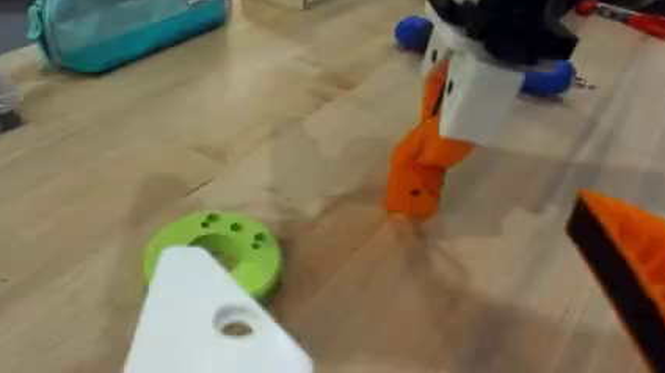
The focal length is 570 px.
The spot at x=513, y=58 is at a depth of 0.33 m.
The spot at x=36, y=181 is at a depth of 0.44 m.
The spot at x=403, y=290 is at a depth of 0.39 m.
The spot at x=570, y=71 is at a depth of 0.62 m.
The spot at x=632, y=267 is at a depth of 0.14 m.
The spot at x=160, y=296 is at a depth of 0.12 m.
